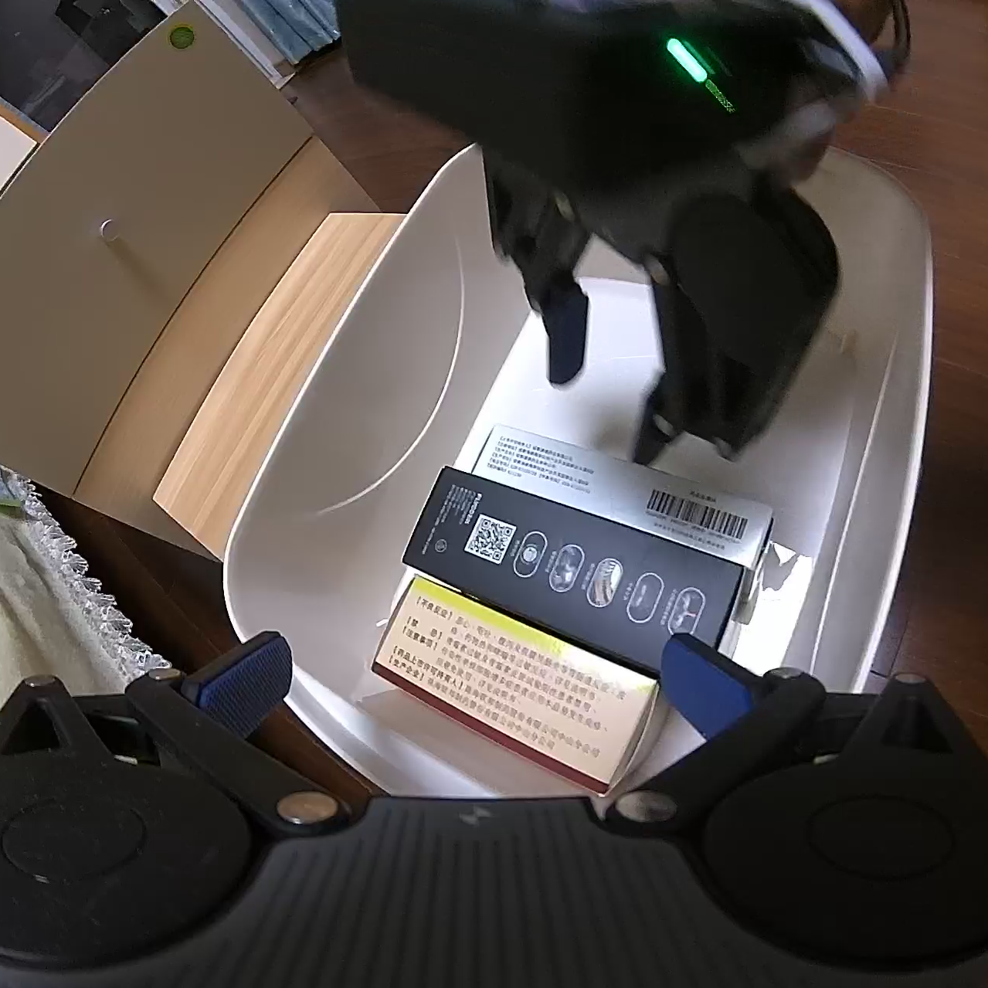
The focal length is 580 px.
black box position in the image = (x=573, y=572)
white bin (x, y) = (x=901, y=432)
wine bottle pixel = wine bottle not found
